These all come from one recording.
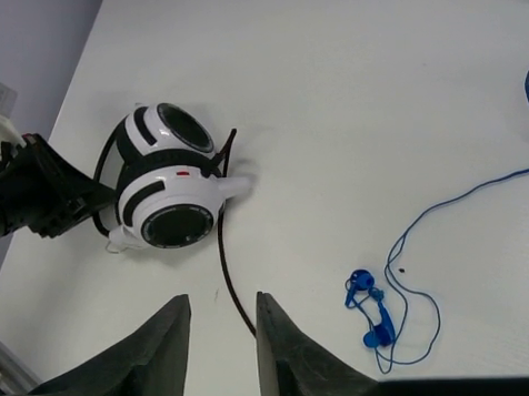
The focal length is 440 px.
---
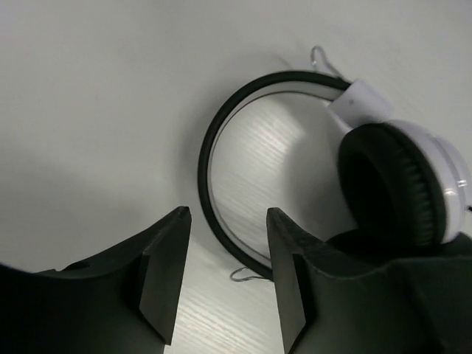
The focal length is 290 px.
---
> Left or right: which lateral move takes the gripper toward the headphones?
right
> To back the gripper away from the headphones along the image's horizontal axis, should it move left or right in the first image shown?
right
